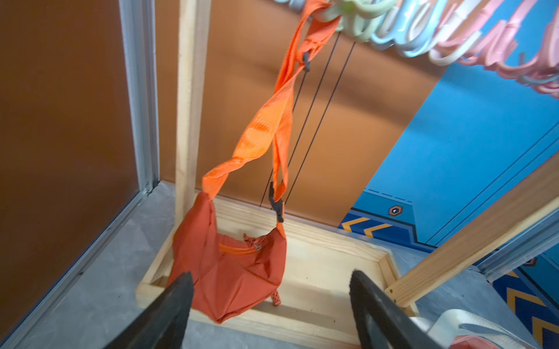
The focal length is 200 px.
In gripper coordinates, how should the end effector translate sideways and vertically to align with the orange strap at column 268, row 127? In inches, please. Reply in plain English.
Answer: Move 0.2 in left and 1.0 in up.
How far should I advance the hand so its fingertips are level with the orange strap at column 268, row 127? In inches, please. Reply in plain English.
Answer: Approx. 6.8 in.
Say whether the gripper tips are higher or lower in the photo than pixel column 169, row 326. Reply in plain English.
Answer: In the photo, the gripper tips appear higher than pixel column 169, row 326.
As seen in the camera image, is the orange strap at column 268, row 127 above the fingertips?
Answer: Yes.
